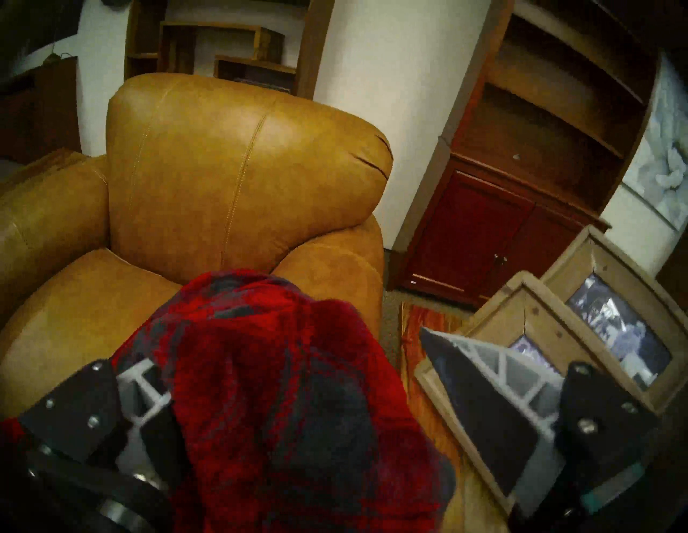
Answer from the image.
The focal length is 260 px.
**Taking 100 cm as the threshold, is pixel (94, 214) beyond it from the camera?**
no

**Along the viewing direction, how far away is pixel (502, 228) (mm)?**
1176 mm

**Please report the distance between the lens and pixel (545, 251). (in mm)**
1191 mm

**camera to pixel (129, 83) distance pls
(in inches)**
22.9 in

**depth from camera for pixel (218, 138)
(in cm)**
54.3 cm

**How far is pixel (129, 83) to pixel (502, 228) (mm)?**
1516 mm

